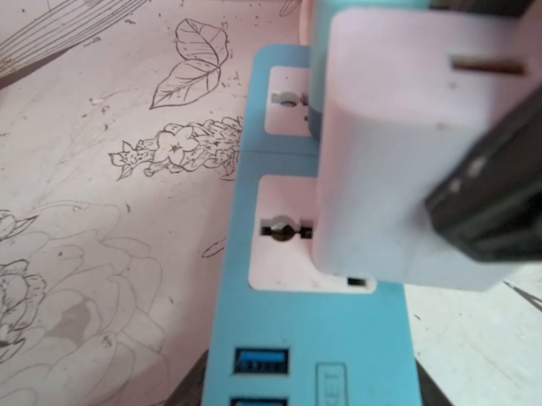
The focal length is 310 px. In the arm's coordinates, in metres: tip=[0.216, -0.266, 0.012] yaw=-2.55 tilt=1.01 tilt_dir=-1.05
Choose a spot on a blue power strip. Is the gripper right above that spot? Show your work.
Blue power strip: pixel (312, 329)
Going straight down, the gripper lands at: (310, 367)
Error right in the image ≈ -0.002 m
Error up in the image ≈ 0.005 m
Image right, in the arm's axes = (cos(yaw), sin(yaw)) = (cos(-2.55), sin(-2.55)) = (-0.830, -0.558)
Image up, in the arm's axes = (-sin(yaw), cos(yaw)) = (0.558, -0.830)
Move = error right × image right + error up × image up = -0.002 × (-0.830, -0.558) + 0.005 × (0.558, -0.830) = (0.004, -0.003) m
New position = tip + move = (0.216, -0.266) + (0.004, -0.003) = (0.220, -0.269) m
Length of the move = √(0.004² + (-0.003)²) = 0.005 m
Lined up (within 0.02 m)? 0.005 < 0.02, so yes
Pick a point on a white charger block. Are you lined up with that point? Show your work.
White charger block: pixel (383, 140)
Going straight down, the gripper lands at: (310, 367)
Error right in the image ≈ 0.004 m
Error up in the image ≈ 0.025 m
Image right, in the arm's axes = (cos(yaw), sin(yaw)) = (cos(-2.55), sin(-2.55)) = (-0.830, -0.558)
Image up, in the arm's axes = (-sin(yaw), cos(yaw)) = (0.558, -0.830)
Move = error right × image right + error up × image up = 0.004 × (-0.830, -0.558) + 0.025 × (0.558, -0.830) = (0.011, -0.023) m
New position = tip + move = (0.216, -0.266) + (0.011, -0.023) = (0.227, -0.289) m
Length of the move = √(0.011² + (-0.023)²) = 0.025 m
Lined up (within 0.02 m)? 0.025 ≥ 0.02, so no
